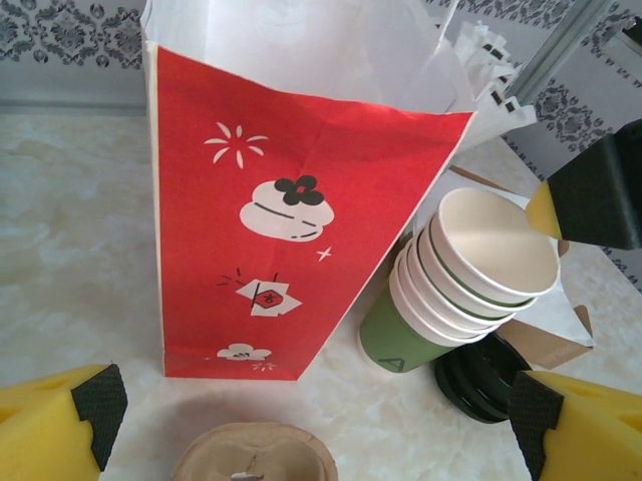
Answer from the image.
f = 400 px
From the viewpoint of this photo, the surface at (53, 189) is 377 millimetres away.
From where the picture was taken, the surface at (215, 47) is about 313 millimetres away.
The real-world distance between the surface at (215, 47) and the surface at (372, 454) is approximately 353 millimetres.
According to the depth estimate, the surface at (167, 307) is 222 millimetres from the camera.
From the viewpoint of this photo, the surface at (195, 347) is 265 millimetres away.
